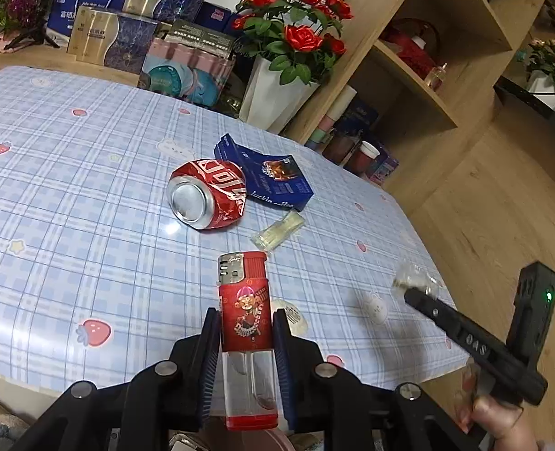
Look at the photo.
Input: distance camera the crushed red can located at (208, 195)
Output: 29.9 cm
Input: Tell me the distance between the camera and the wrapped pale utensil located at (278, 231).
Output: 38.4 cm
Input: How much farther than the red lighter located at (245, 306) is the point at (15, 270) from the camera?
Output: 5.4 cm
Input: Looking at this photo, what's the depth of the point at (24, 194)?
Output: 21.8 cm
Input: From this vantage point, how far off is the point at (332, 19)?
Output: 52.1 cm
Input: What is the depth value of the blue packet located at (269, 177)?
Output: 48.1 cm
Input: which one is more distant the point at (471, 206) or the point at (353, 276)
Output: the point at (471, 206)
